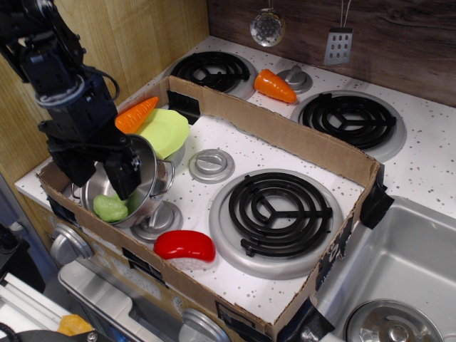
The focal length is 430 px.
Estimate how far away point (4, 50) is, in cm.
30.4
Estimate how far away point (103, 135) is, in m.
0.363
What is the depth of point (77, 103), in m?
0.341
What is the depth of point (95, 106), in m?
0.359
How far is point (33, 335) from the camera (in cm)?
26.8
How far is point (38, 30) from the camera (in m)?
0.293
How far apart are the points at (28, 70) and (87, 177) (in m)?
0.137
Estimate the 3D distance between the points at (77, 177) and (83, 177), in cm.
0.8
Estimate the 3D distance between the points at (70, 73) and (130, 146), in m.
0.076
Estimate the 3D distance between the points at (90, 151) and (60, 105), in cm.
6.1
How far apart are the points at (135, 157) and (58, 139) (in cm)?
8.1
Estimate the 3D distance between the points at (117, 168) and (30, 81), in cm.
9.3
